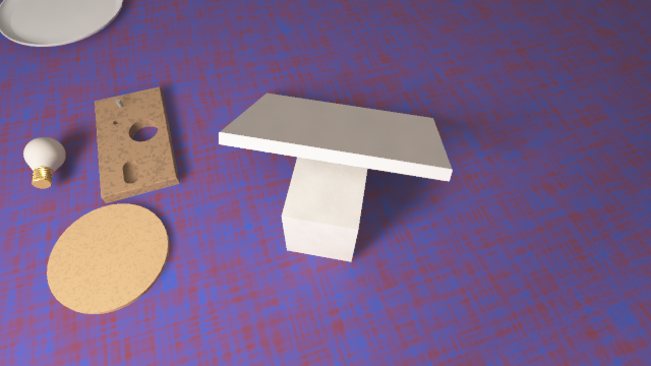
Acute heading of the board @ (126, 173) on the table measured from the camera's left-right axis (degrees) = 71
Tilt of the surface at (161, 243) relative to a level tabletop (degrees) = 0
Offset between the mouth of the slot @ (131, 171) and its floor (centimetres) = 0.6
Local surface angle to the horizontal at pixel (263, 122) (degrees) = 32
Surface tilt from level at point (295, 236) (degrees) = 90
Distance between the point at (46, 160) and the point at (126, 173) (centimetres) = 6.3
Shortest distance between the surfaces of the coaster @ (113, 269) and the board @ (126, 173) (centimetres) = 0.5
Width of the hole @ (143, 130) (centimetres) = 2.6
